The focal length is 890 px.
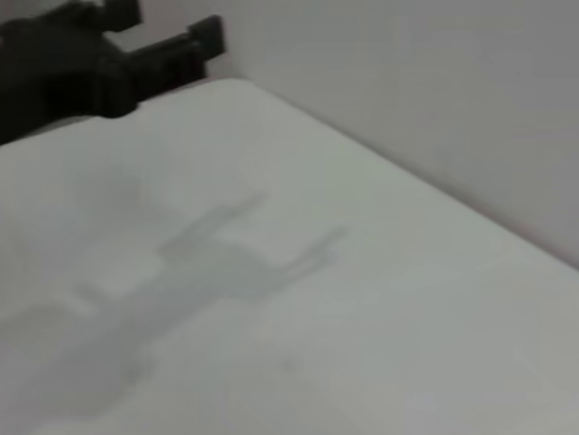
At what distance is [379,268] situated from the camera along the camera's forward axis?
0.512 meters

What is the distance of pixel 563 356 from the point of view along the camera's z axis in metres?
0.439

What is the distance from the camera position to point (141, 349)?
471mm

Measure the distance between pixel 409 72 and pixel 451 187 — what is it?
7.9 cm

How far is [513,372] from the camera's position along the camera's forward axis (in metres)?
0.432

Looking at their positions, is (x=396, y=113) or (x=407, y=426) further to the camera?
(x=396, y=113)

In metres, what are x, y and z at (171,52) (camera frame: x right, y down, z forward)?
(-0.058, -0.081, 0.437)

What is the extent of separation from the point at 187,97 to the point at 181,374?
1.085 feet

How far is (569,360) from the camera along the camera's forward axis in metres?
0.435

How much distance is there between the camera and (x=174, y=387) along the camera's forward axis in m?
0.444

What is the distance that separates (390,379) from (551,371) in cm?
7.9

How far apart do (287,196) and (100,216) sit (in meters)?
0.121

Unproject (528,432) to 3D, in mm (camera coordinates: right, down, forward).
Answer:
(107, 97, 399)

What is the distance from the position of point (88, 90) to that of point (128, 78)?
19 mm

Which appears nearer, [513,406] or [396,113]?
[513,406]

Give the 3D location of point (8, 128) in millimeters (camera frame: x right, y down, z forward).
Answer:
(-124, -40, 404)

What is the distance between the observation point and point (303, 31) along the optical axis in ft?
2.112

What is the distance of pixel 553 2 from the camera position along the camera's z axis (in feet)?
1.447

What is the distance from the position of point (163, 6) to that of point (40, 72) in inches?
16.51

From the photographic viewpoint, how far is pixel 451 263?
510mm
